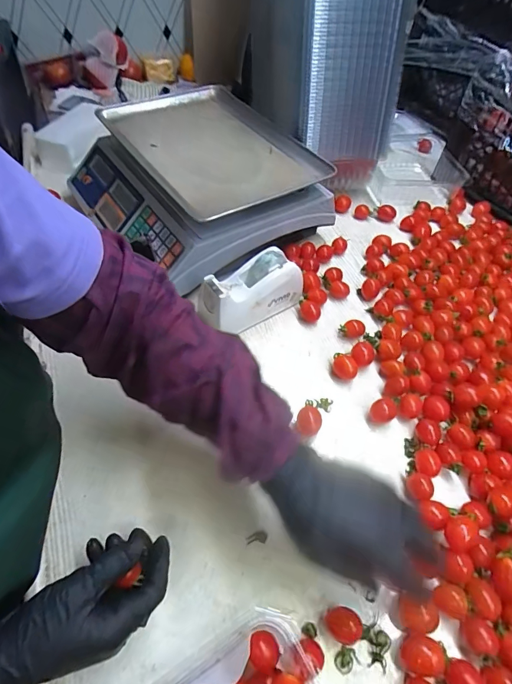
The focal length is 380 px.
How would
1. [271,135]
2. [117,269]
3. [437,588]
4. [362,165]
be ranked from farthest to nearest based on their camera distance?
1. [362,165]
2. [271,135]
3. [437,588]
4. [117,269]

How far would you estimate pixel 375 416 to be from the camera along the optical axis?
0.44 meters

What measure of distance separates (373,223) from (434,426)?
0.42 meters

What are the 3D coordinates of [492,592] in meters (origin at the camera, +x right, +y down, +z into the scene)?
(0.207, 0.218, 0.336)

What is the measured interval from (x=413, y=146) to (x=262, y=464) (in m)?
0.88

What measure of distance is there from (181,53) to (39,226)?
1.14 m

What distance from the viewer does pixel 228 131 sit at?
0.67 m

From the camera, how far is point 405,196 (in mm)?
747

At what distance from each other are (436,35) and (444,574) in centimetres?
103.5

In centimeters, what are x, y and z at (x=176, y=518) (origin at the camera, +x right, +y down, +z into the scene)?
(-7.8, 17.3, 37.8)

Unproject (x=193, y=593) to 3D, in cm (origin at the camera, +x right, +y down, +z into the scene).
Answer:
(-5.5, 21.9, 33.6)

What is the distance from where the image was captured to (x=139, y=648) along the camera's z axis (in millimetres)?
313

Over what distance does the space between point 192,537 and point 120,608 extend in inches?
3.86

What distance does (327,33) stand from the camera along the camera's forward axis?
58.9 centimetres

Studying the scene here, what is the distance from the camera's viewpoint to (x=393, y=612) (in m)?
0.34

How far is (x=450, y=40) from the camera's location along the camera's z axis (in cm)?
81.3

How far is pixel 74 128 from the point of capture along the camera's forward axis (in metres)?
0.95

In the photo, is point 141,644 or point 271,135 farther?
point 271,135

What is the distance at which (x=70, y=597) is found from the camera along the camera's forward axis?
270mm

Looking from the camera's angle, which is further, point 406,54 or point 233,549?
point 406,54

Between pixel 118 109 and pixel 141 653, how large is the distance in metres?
0.75

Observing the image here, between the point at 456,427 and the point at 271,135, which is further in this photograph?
the point at 271,135

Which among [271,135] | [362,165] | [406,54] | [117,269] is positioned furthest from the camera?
[406,54]
